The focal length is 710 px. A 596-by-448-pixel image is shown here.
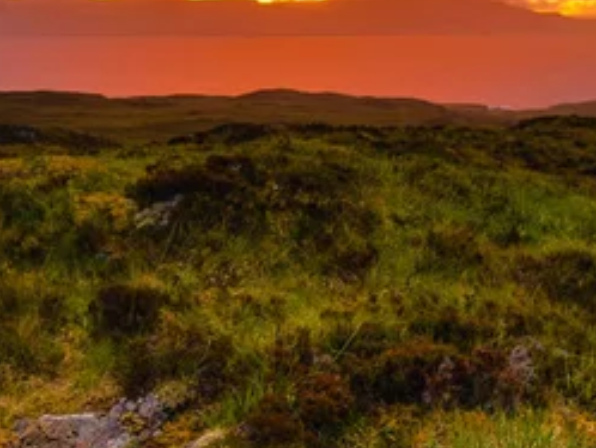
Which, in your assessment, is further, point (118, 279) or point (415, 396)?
point (118, 279)

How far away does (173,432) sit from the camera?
6975 millimetres

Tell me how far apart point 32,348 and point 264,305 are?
10.5ft

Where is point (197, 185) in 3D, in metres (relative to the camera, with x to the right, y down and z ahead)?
(-2.08, -0.78, 14.26)

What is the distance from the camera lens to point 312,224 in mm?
13665

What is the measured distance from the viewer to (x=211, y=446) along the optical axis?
633cm

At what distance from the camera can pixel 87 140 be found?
216 ft

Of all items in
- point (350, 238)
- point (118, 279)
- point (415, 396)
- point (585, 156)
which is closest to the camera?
point (415, 396)

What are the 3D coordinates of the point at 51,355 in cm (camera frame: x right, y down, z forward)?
(-310, 164, 875)

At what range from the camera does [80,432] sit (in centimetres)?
721

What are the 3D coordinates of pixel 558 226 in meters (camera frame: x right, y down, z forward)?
(5.37, -0.04, 16.02)

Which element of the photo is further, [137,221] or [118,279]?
[137,221]

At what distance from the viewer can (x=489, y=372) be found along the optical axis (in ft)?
25.5

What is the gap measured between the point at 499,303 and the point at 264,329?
360cm

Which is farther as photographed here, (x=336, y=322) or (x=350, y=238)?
(x=350, y=238)

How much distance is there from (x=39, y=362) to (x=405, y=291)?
5.45 meters

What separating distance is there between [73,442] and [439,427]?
348cm

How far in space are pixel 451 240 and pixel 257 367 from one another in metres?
6.50

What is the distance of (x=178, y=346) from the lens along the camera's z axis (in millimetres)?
8630

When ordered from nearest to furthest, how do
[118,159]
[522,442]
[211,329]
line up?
[522,442]
[211,329]
[118,159]

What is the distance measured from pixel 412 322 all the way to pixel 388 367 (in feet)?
5.94

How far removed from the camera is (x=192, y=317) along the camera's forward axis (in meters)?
9.62

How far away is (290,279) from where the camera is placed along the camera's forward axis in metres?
11.5
